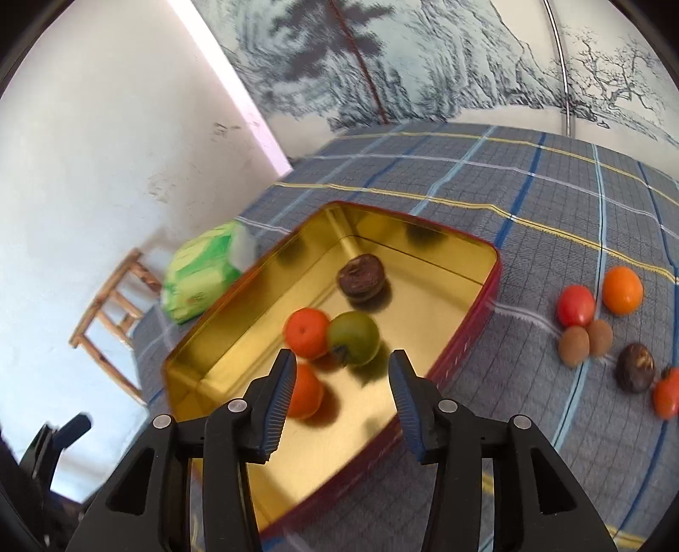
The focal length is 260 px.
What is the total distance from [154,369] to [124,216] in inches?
28.90

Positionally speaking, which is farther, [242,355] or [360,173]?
[360,173]

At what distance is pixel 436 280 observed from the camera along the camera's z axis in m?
0.20

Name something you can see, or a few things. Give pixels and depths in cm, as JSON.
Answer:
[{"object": "green fruit", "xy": [354, 343], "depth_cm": 16.2}, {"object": "green tissue pack", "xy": [204, 276], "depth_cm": 26.9}, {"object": "dark brown fruit", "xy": [362, 277], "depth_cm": 20.9}]

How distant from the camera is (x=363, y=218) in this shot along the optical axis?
0.794ft

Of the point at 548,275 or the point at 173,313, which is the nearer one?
the point at 548,275

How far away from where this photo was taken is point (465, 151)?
1.088 ft

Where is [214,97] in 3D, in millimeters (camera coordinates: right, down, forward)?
(-488, -739, 723)

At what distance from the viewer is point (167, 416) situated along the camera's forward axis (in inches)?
2.59

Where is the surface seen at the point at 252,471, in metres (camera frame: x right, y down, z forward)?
(-0.067, 0.139, 0.154)

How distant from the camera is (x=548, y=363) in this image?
0.417 feet

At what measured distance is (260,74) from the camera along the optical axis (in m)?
0.64

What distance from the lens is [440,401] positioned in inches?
3.27

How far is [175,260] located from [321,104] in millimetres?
677

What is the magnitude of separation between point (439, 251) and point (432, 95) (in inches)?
21.65

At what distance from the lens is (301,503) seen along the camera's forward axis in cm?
9.0

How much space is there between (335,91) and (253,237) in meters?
0.56

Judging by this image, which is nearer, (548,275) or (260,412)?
(260,412)
